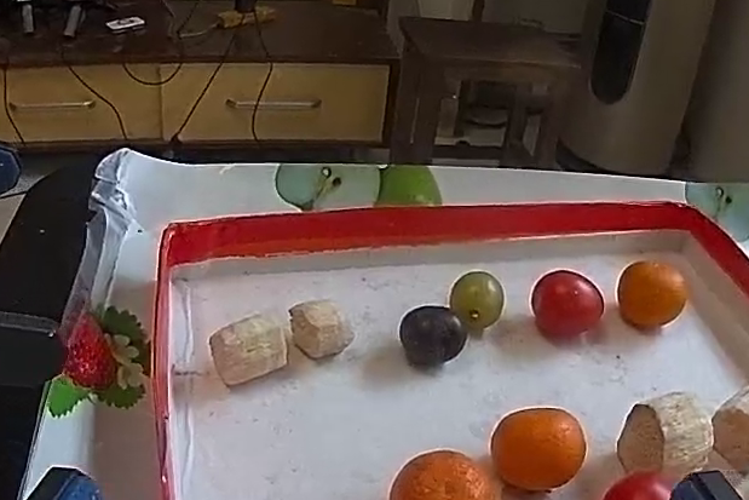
If you numbered the orange at 540,442 and the beige chunk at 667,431 from left to right, which would get number 1: the beige chunk or the orange at 540,442? -> the orange
If the orange at 540,442 stays put and the beige chunk is nudged so they touch, which way is the beige chunk nudged, left or right, as the camera sees it? -> left
